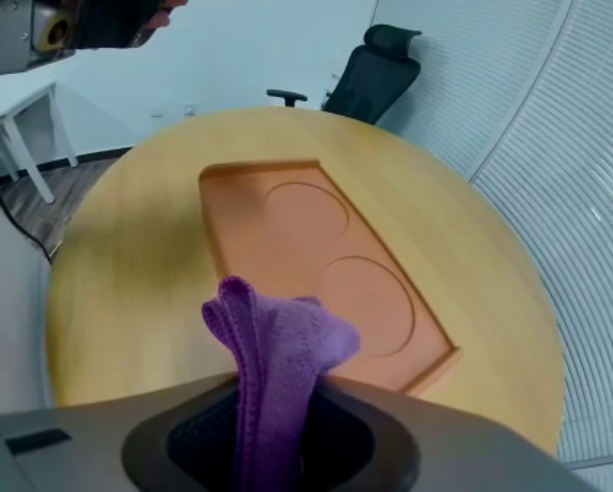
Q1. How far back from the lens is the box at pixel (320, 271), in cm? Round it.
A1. Somewhere near 18 cm.

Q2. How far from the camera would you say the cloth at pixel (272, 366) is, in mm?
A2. Maybe 76 mm.

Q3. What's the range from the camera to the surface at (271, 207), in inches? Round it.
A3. About 8 in.

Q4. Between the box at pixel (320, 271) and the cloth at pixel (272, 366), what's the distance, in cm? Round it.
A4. Somewhere around 11 cm.

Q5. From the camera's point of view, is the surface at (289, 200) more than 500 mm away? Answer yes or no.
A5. No

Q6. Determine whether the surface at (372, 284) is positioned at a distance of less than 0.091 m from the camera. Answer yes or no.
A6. No

